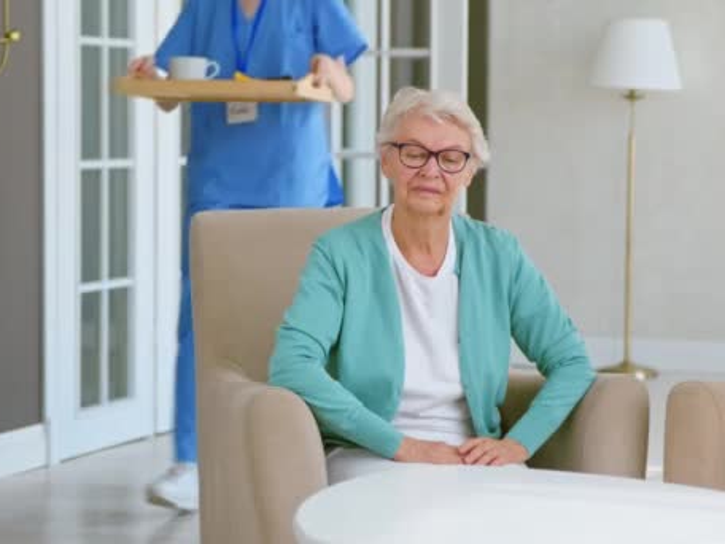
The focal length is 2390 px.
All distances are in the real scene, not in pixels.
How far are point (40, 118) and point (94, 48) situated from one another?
522mm

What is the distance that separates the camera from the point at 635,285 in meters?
10.3

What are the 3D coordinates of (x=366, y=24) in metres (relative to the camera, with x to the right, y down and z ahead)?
(0.01, -0.82, 7.89)

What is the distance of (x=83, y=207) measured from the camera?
7343 mm

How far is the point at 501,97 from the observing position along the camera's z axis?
1049cm

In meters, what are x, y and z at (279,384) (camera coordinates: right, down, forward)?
(-0.13, 0.18, 3.75)

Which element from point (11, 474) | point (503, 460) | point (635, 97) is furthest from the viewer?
point (635, 97)

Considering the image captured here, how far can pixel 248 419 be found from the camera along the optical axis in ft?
11.5

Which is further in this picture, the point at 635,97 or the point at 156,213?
the point at 635,97

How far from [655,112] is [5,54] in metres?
4.16

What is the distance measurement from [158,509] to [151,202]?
191 centimetres

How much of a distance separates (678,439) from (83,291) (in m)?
3.78

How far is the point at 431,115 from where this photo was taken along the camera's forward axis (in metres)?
3.79

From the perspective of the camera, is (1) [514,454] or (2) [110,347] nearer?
(1) [514,454]

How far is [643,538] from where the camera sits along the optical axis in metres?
2.75

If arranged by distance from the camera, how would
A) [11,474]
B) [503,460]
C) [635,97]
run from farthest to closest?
[635,97]
[11,474]
[503,460]

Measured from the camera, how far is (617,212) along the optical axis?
10.3 meters

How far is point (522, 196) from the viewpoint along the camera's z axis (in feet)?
34.3

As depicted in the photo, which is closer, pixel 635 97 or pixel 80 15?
pixel 80 15

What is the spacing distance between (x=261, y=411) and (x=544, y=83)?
702cm

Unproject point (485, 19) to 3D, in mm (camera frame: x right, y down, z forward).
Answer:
(634, -1296, 12316)

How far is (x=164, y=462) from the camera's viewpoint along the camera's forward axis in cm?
705

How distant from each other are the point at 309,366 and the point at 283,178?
220cm
